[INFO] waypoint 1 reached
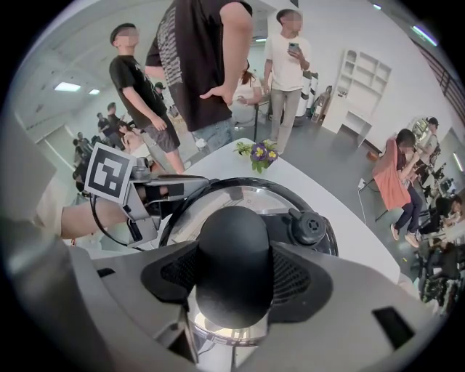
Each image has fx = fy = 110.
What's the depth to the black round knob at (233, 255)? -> ~7.4 cm
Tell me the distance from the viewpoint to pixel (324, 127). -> ~196.6 cm
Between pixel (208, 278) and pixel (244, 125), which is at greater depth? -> pixel (244, 125)
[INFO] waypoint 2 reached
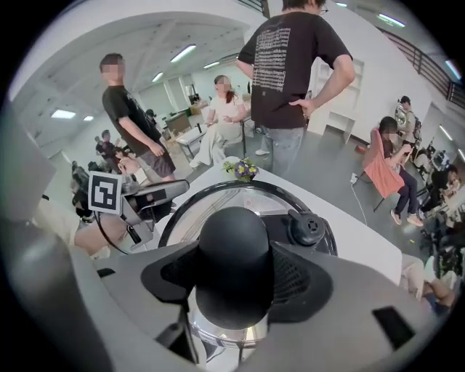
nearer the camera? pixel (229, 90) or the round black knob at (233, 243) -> the round black knob at (233, 243)
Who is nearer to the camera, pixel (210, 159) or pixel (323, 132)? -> pixel (210, 159)
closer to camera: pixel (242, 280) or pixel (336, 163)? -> pixel (242, 280)
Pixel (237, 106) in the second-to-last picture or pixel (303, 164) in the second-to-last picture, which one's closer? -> pixel (237, 106) in the second-to-last picture
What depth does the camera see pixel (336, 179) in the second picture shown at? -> ~135.5 cm
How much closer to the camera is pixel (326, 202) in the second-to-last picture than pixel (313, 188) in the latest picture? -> 99.8 cm
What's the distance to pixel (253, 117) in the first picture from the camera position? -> ~128.7 cm
